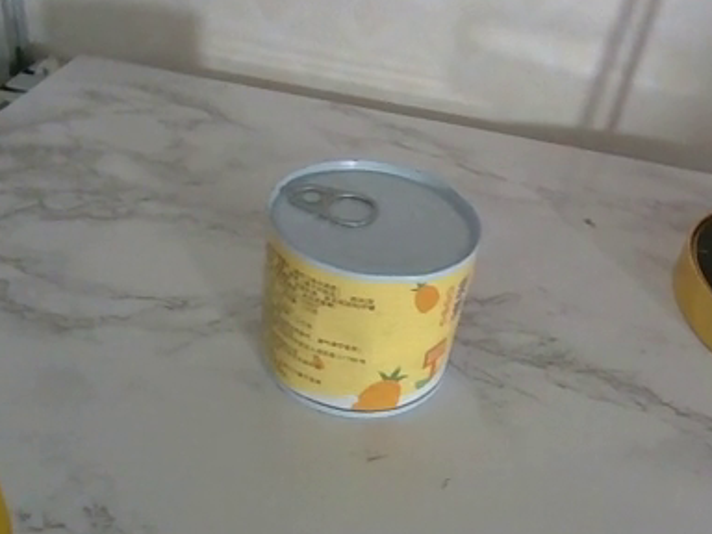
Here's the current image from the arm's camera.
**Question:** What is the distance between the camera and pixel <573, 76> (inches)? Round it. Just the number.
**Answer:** 18

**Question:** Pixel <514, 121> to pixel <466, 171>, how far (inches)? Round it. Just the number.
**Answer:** 4

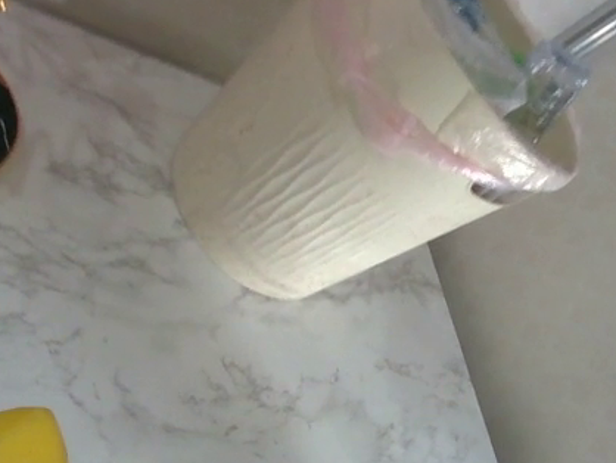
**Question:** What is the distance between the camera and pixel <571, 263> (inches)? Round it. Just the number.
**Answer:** 30

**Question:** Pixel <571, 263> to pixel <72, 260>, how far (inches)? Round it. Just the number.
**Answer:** 24

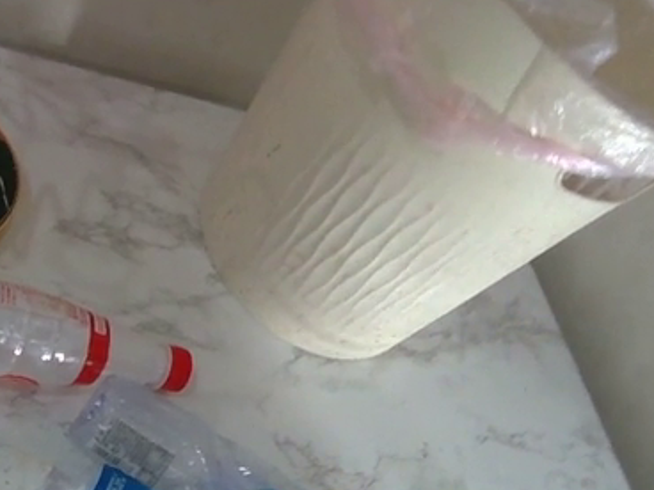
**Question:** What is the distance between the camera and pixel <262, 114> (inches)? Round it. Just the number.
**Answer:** 19

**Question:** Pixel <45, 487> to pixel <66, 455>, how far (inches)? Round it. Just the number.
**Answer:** 2

